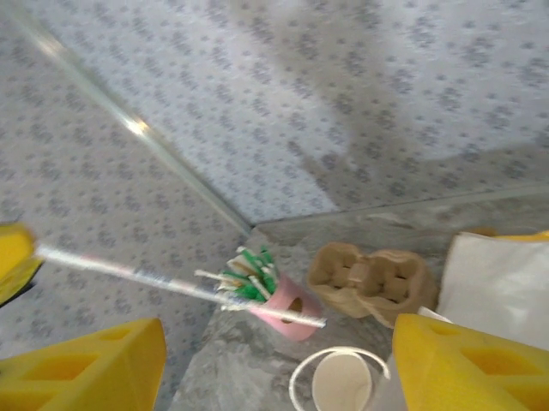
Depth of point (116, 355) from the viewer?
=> Around 69 mm
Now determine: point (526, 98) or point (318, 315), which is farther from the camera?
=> Point (318, 315)
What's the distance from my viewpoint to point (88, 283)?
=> Around 788 mm
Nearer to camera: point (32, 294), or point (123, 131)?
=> Point (32, 294)
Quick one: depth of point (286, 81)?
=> Around 657 mm
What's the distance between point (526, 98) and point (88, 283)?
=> Around 949 mm
